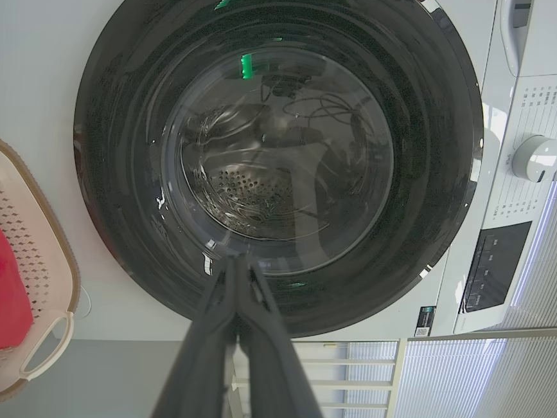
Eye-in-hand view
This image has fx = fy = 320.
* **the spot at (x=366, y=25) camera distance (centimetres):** 29
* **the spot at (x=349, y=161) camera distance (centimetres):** 39
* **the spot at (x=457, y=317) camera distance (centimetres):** 49
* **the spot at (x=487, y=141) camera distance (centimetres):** 36
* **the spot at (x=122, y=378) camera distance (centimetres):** 77
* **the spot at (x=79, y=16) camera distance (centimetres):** 30
